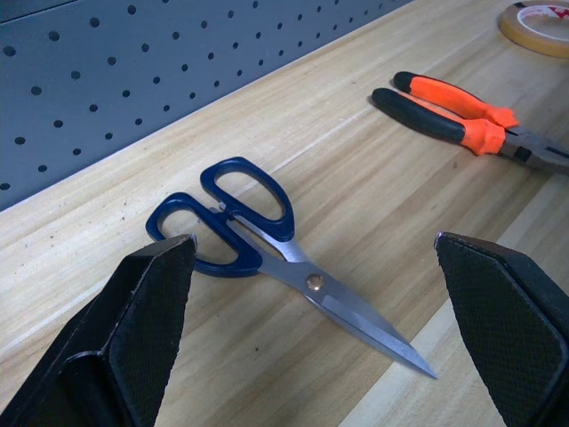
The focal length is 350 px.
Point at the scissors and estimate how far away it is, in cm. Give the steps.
Pixel: (331, 297)
Opposite edges: (213, 208), (430, 366)
Size in pixels = sqrt((430 - 213)^2 + (366 - 208)^2) = 268 px
Physical size: about 14.8 cm
Distance from the camera = focal length * physical size / size in pixels = 350 * 14.8 / 268 = 19.3 cm
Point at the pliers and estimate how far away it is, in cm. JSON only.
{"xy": [489, 129], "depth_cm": 24.2}
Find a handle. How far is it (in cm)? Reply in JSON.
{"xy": [279, 229], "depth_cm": 20.9}
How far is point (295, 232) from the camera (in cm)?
21.2
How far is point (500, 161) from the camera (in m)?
0.24
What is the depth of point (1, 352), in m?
0.17
